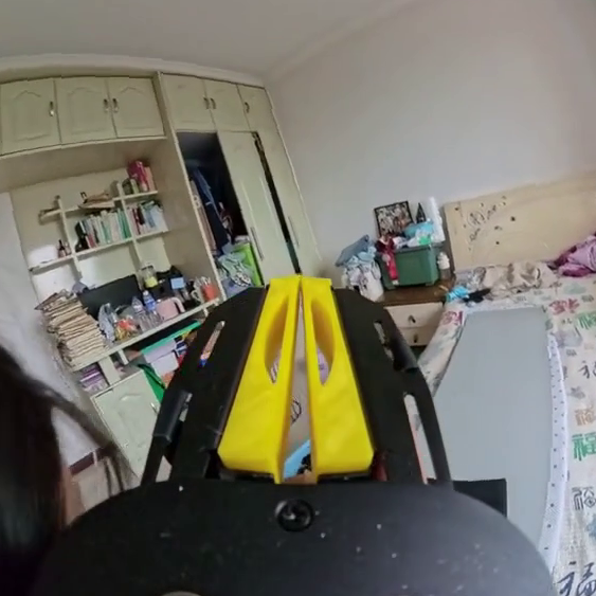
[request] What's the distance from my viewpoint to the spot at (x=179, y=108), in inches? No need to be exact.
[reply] 80 in
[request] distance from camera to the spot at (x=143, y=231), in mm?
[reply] 2261 mm
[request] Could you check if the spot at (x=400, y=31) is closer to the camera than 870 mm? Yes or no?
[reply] no
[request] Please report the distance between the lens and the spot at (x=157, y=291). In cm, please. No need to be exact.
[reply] 217 cm
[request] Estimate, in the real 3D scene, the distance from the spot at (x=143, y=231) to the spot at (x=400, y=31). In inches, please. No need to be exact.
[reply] 111 in
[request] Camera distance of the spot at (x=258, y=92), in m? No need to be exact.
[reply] 2.70 m
